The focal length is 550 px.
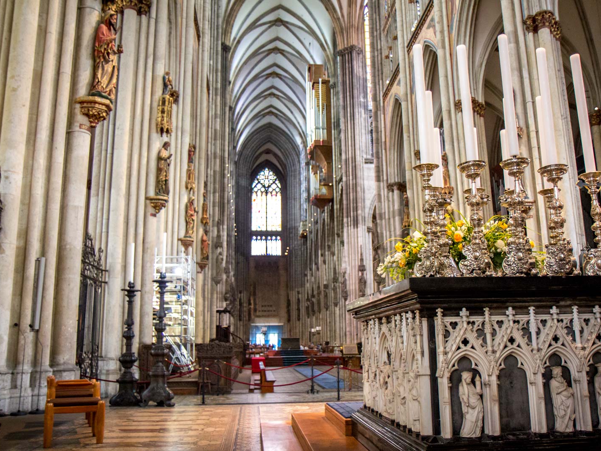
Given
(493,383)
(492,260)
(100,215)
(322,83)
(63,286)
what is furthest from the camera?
(322,83)

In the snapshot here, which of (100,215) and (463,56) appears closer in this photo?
(463,56)

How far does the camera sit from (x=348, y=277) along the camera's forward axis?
25.6m

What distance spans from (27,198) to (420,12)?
11842 mm

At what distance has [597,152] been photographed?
43.0 feet

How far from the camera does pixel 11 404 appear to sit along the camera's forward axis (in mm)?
5862

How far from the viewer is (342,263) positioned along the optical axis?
26.8 metres

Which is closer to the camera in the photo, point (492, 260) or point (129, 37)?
point (492, 260)

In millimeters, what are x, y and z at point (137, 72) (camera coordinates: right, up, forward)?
(-3095, 2912, 10599)

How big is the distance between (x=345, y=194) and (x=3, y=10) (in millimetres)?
20363

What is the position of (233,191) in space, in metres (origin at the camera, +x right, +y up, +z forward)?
(-4.99, 2.53, 41.49)

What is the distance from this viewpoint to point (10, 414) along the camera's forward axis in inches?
230

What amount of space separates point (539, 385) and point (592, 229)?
1399 mm

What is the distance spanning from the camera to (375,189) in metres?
21.7

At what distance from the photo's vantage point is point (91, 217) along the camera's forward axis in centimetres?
975

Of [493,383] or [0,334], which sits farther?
[0,334]

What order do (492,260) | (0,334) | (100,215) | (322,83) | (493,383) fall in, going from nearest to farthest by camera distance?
(493,383), (492,260), (0,334), (100,215), (322,83)

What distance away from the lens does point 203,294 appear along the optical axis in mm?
18683

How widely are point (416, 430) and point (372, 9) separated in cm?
2039

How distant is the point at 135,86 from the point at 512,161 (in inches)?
343

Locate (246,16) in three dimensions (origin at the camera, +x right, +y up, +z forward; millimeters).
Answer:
(-3056, 11721, 31134)

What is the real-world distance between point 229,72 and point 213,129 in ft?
29.9

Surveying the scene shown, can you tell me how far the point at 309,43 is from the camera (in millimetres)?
34589
